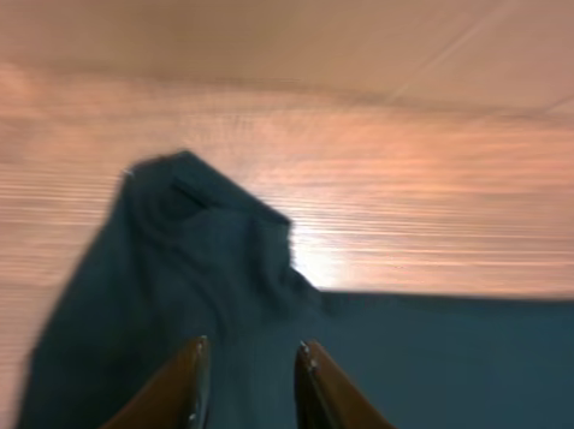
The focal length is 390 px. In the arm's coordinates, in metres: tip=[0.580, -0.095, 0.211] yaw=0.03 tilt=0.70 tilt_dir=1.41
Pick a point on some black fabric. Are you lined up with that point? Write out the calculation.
Black fabric: pixel (463, 365)
Where the gripper would land if it went straight down: (210, 322)
Gap right in the picture: about 0.207 m
Gap up in the picture: about -0.034 m
Picture right, in the arm's axes = (cos(yaw), sin(yaw)) = (cos(0.03), sin(0.03)) = (1.000, 0.030)
Picture up, in the arm's axes = (-sin(yaw), cos(yaw)) = (-0.030, 1.000)
Move = gap right * picture right + gap up * picture up = 0.207 * (1.000, 0.030) + (-0.034) * (-0.030, 1.000) = (0.208, -0.028) m
Target = tip + move = (0.580, -0.095) + (0.208, -0.028) = (0.788, -0.123) m
Length of the move = sqrt(0.208^2 + (-0.028)^2) = 0.210 m
Lined up (within 0.02 m)? 0.210 >= 0.02, so no
